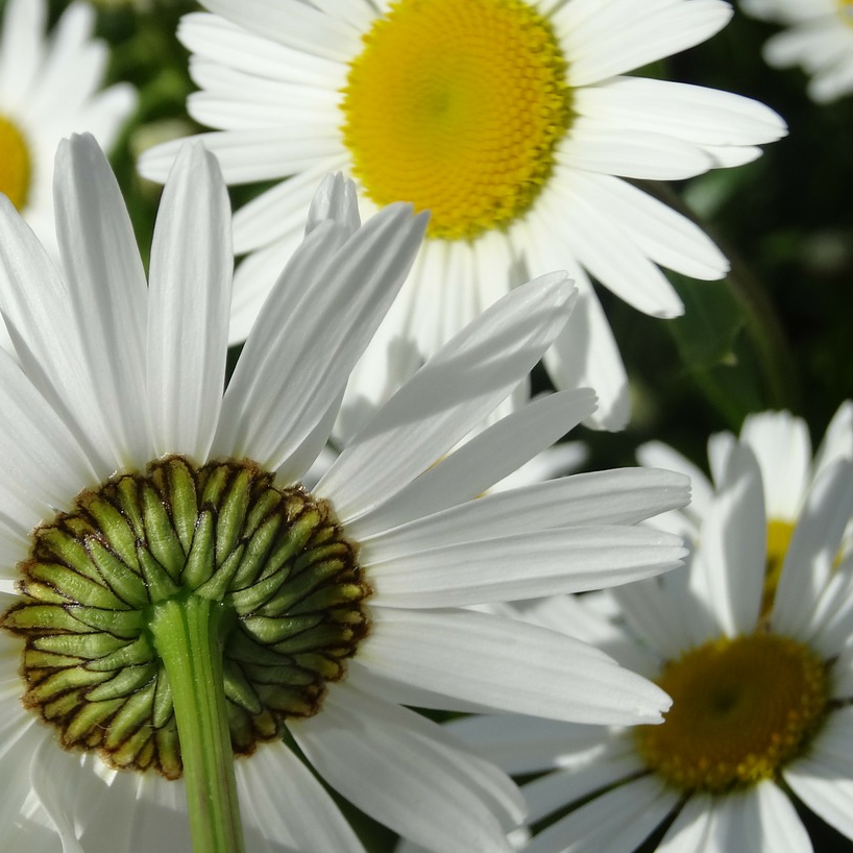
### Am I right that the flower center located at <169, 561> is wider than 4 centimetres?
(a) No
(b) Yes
a

